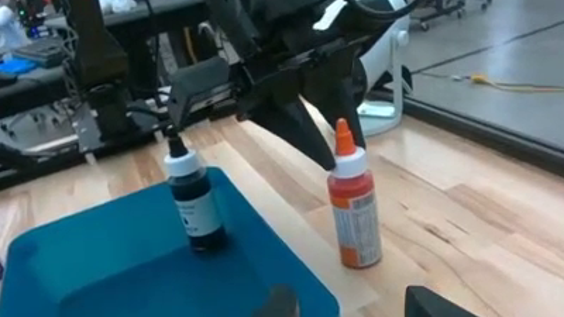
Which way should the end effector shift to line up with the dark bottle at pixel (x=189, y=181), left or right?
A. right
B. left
B
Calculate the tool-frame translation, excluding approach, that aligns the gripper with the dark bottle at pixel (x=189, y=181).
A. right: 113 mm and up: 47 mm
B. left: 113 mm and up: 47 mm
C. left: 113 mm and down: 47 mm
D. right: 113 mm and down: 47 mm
C
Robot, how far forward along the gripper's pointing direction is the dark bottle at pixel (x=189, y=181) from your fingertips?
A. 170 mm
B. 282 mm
B
